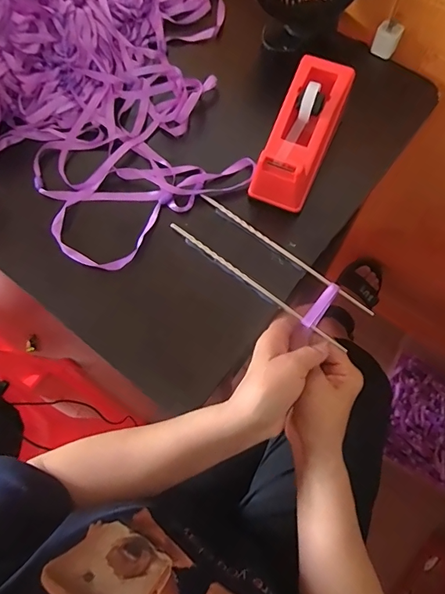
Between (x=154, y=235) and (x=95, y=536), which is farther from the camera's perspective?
(x=154, y=235)

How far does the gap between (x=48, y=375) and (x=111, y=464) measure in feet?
2.831

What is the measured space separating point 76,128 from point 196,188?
0.165m

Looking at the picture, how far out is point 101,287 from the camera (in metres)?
0.450

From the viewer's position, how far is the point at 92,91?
0.520 metres

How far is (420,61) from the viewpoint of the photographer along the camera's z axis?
21.31 inches

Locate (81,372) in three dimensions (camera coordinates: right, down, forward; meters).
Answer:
(-0.384, 0.207, 1.173)

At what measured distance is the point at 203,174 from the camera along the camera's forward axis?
485 mm

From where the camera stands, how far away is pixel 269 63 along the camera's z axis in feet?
1.789

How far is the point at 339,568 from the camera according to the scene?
0.371 m

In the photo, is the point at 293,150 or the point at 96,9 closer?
the point at 293,150

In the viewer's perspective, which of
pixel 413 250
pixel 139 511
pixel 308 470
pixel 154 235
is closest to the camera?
pixel 139 511

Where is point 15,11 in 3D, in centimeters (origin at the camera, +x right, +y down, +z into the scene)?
(-24.1, -33.2, 50.1)

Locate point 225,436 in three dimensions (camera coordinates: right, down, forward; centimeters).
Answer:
(0.3, 12.2, 37.5)

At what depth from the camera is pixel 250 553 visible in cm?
49.9

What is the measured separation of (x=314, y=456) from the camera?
398 mm

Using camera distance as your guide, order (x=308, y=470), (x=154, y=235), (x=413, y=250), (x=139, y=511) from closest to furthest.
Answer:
(x=139, y=511), (x=308, y=470), (x=154, y=235), (x=413, y=250)

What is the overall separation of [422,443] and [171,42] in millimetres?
1000

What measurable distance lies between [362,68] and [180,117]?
10.11 inches

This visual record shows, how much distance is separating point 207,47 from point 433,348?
816mm

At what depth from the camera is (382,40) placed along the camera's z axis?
530mm

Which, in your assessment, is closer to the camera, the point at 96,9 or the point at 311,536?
the point at 311,536

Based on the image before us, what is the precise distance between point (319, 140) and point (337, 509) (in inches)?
13.90
